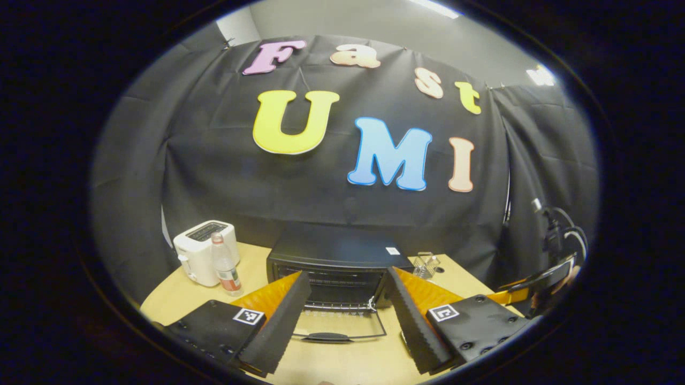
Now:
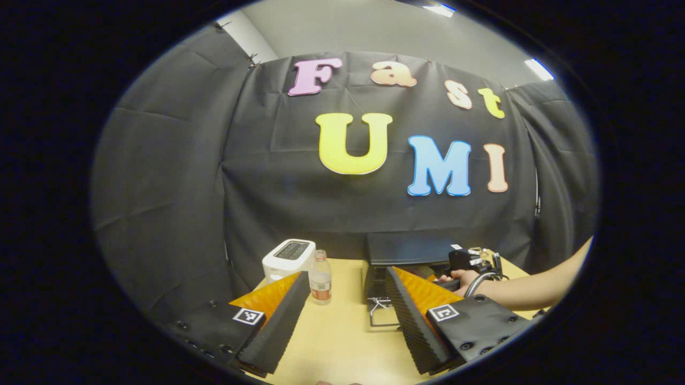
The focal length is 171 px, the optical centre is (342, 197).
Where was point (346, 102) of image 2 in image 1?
[295, 81]
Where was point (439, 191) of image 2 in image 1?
[386, 182]
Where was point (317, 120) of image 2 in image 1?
[259, 96]
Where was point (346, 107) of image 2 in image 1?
[293, 85]
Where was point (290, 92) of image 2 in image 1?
[245, 71]
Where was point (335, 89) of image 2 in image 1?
[289, 68]
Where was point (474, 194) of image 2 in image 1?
[430, 190]
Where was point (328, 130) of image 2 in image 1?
[267, 107]
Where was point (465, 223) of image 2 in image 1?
[417, 223]
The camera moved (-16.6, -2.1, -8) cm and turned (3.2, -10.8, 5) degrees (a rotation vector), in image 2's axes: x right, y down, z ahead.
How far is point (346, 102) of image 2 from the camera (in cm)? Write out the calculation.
Same point in image 1: (295, 81)
Lens distortion: too large to triangulate
Estimated depth ≈ 72.6 cm
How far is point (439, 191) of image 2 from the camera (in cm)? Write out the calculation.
Same point in image 1: (386, 182)
Lens distortion: too large to triangulate
Estimated depth ≈ 72.6 cm
